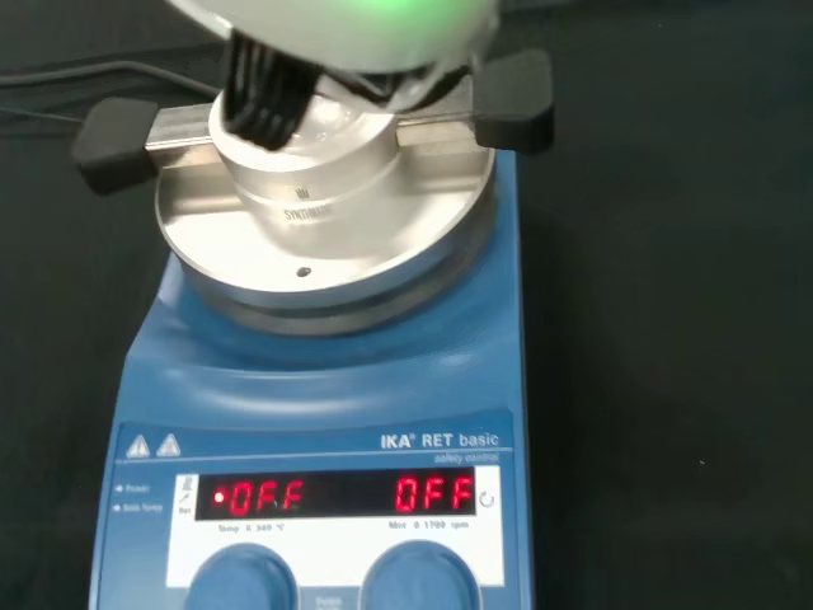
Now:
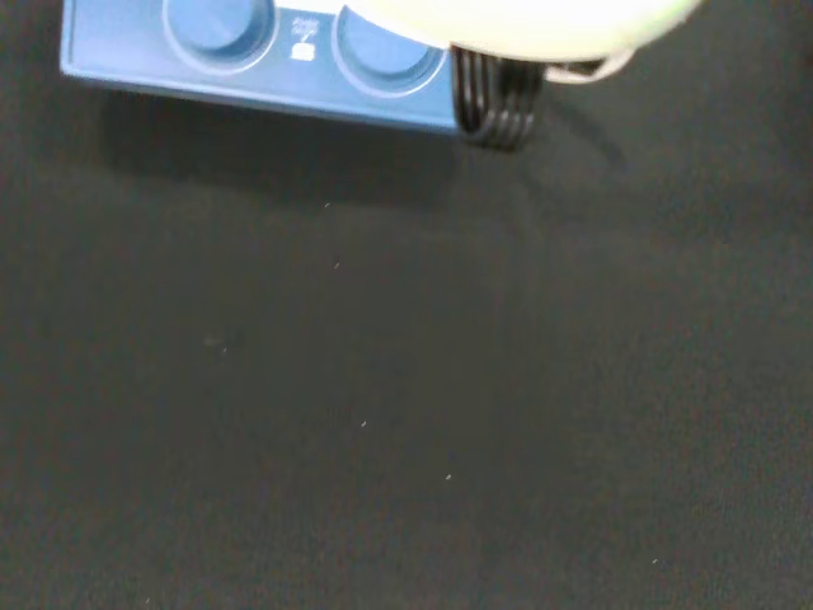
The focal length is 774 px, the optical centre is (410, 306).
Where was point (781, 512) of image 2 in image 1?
out of view
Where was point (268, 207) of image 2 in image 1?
out of view
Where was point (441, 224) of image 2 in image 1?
out of view
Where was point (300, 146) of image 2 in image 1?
out of view
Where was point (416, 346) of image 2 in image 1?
out of view
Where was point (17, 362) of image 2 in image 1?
out of view
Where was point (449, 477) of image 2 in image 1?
out of view
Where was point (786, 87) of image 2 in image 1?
out of view
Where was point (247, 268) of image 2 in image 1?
out of view
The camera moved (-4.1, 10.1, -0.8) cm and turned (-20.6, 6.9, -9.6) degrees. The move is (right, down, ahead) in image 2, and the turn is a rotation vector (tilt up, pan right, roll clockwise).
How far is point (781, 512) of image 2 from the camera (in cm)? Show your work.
Match in image 1: out of view, so can't triangulate
Estimated depth ≈ 28.4 cm
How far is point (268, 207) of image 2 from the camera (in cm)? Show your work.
Match in image 1: out of view, so can't triangulate
Estimated depth ≈ 30.8 cm
